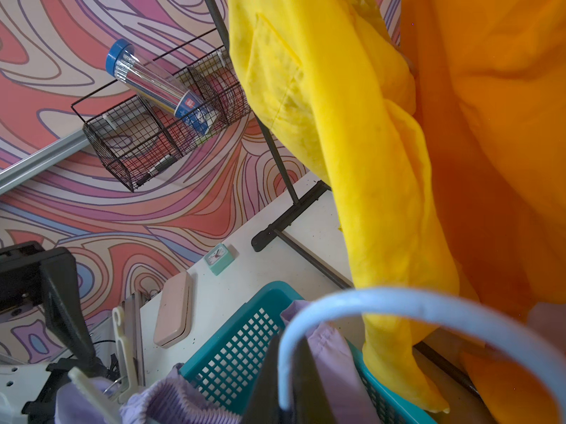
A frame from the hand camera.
I'm wondering how far the spot at pixel (72, 149) is from the spot at pixel (223, 311). Give it in cm. Number only.
44.0
If you measured from the camera, would the spot at pixel (361, 133) or the spot at pixel (196, 385) be closer?
spot at pixel (361, 133)
What's the as-the-crow-flies distance from the spot at pixel (212, 251) to the spot at pixel (206, 173), in cm? Number only.
20.7
Is the spot at pixel (206, 173) nearer the camera than the spot at pixel (72, 149) is? (Y/N)
N.
the depth at the spot at pixel (223, 311), in cm? Number only.
51.5
Checking: how far is the spot at pixel (225, 232) from my camera right now, in cm? Number only.
77.7
How long would a straight line from the spot at pixel (361, 133) to the spot at pixel (225, 232) be, in cm? Number only.
74.0
How far into the scene is the spot at pixel (212, 251), counting from the camera, in cm? Number only.
64.3
